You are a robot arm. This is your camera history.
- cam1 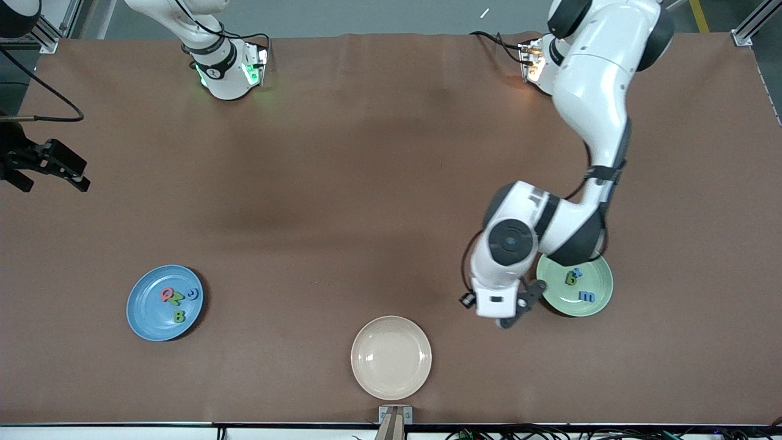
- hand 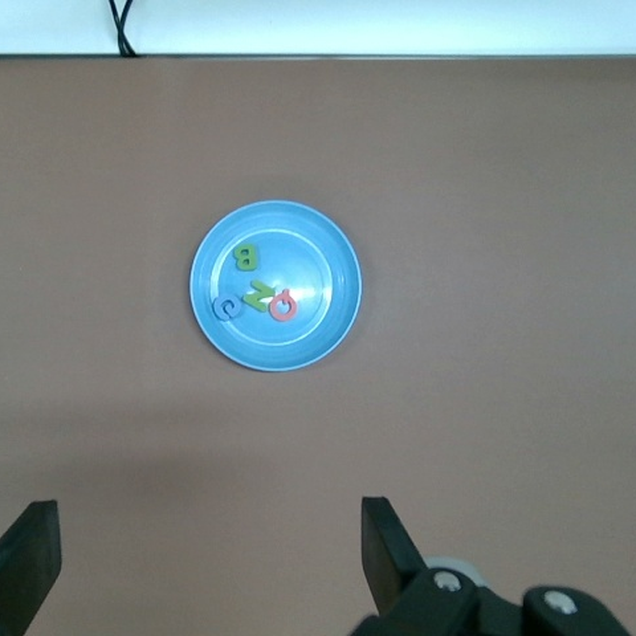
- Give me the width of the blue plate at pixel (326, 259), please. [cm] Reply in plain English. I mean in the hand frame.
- The width across the blue plate at pixel (326, 259) works out to 19.8 cm.
